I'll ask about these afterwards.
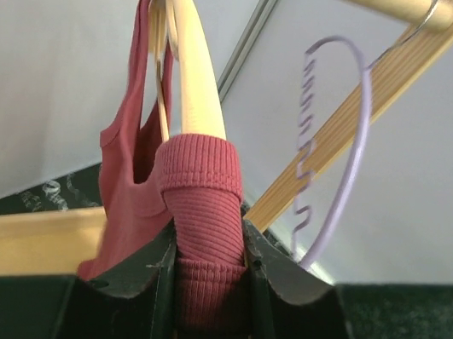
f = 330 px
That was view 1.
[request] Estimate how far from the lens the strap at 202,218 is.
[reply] 4.2 in
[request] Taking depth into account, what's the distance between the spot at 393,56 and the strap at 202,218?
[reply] 14.4 in
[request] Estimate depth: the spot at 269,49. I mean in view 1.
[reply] 30.1 in
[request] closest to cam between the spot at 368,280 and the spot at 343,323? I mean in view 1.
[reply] The spot at 343,323
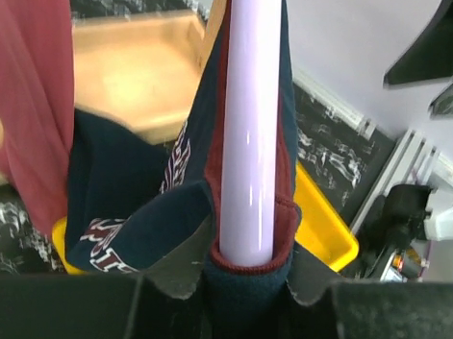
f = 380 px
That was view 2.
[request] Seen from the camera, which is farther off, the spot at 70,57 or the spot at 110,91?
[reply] The spot at 110,91
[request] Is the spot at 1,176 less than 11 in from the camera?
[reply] No
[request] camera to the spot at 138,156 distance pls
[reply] 20.6 in
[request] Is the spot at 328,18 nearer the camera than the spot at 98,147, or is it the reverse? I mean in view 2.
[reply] The spot at 98,147
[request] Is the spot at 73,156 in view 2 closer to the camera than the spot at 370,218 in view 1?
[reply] Yes
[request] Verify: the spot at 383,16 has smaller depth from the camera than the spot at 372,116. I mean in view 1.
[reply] No
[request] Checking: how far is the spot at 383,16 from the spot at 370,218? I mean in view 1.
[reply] 16.5 in
